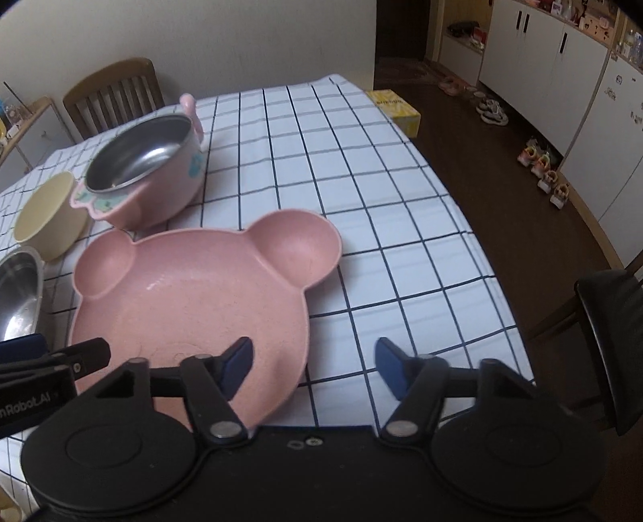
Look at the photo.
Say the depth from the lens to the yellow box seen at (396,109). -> 38.1 in
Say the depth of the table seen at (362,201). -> 10.6 in
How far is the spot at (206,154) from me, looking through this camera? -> 12.8 in
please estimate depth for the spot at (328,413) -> 7.0 in
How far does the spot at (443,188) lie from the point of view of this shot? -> 10.8 in
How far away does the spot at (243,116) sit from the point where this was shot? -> 14.5 in
